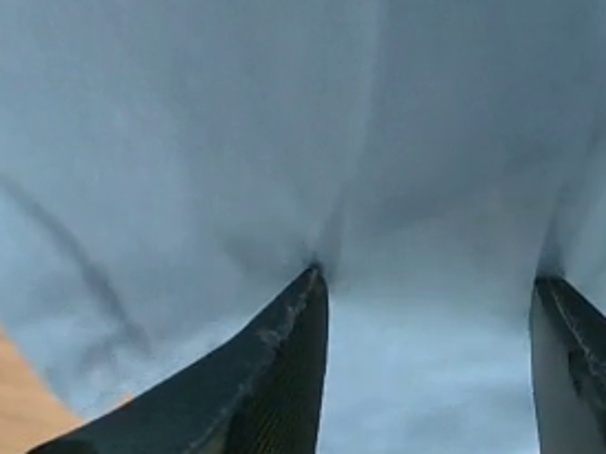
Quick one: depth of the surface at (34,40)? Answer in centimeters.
15.7 cm.
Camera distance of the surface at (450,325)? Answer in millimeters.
169 mm.
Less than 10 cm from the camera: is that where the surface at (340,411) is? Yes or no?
No.
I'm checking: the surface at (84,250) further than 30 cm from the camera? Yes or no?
No.
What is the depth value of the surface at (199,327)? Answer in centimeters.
19.0 cm.
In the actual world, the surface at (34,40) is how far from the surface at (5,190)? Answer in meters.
0.036 m.
